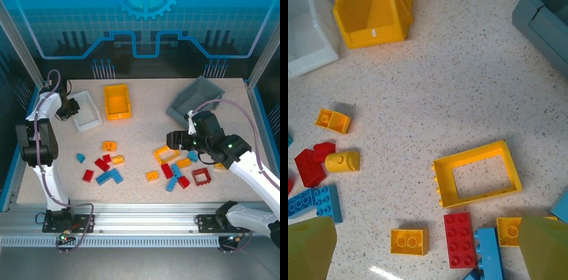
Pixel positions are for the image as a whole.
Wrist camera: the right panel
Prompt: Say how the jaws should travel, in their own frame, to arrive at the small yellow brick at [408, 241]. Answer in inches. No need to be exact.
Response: 1 inch to the left, 7 inches down and 6 inches forward

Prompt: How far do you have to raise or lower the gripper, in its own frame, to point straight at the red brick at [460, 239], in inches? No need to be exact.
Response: 6 inches down

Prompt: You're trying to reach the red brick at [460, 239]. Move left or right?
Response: Right

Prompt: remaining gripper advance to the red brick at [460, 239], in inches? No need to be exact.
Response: Roughly 5 inches

